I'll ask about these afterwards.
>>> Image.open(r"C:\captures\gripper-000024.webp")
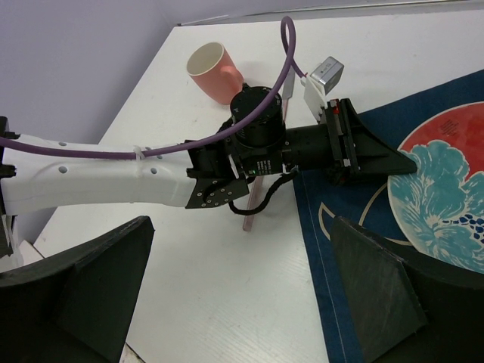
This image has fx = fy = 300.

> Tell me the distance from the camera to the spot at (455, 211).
Approximately 33.9 centimeters.
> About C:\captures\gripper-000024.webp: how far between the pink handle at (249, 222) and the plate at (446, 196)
~26.1 centimeters
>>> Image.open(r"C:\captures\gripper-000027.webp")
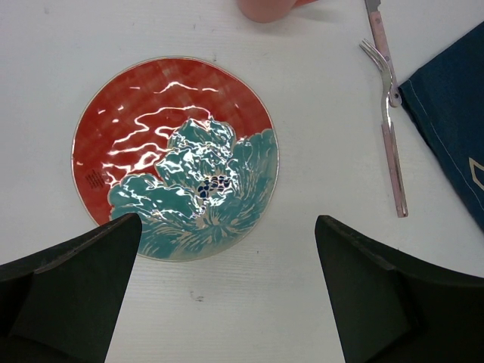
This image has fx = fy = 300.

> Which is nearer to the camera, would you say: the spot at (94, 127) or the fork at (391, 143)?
The spot at (94, 127).
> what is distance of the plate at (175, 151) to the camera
Somewhere near 32.4 centimeters.
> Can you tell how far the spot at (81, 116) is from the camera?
That's 29.7 centimeters.
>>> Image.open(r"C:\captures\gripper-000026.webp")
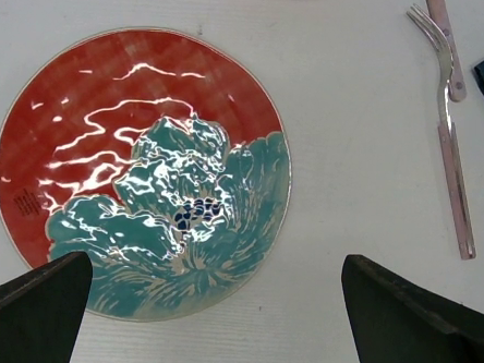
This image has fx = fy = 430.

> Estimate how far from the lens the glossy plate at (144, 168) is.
I'd estimate 32.6 centimeters.
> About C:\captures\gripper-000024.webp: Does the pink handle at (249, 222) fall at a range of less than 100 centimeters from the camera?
Yes.
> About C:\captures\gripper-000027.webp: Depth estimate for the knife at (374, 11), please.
34.8 centimeters, roughly.
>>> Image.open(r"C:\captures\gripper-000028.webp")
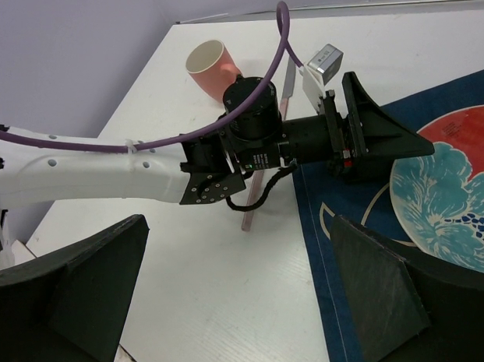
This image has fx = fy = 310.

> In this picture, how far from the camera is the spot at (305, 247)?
41.5 centimeters, roughly.
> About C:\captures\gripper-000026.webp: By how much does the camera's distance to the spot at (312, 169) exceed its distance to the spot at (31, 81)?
The spot at (312, 169) sits 4.6 centimeters further back.
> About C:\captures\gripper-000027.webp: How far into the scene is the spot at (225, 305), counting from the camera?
It's 34.0 centimeters away.
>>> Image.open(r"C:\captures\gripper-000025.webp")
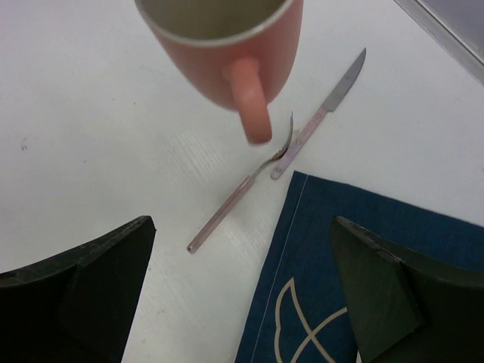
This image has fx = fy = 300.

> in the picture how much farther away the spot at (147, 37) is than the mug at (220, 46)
Depth difference is 30.0 centimeters.
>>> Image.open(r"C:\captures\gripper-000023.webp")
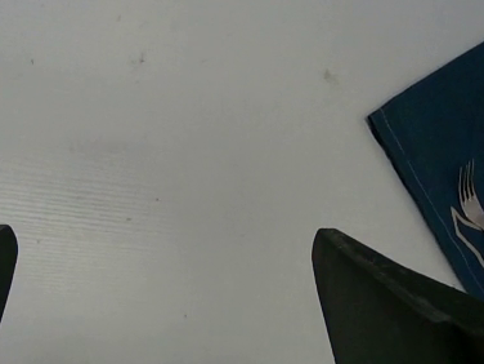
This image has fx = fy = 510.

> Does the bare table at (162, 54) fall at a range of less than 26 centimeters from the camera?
No.
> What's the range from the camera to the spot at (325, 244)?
The depth is 14.1 centimeters.
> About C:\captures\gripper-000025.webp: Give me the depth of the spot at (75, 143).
38.6 centimeters or so.
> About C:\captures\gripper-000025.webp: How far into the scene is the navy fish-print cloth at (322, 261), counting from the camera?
It's about 34.2 centimeters away.
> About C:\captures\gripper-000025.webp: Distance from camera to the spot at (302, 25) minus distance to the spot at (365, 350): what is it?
By about 32.7 centimeters.
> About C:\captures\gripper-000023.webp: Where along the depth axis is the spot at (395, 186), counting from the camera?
Estimated at 51.9 centimeters.
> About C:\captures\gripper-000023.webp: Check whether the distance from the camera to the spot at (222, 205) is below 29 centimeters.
No.
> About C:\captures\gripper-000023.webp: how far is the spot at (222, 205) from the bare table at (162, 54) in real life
I get 14.8 centimeters.
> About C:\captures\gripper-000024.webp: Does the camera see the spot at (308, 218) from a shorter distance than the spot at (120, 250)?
No.
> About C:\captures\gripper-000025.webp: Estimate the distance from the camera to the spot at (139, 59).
Its depth is about 41.8 centimeters.
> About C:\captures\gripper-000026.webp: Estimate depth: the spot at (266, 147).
Roughly 32.7 centimeters from the viewpoint.
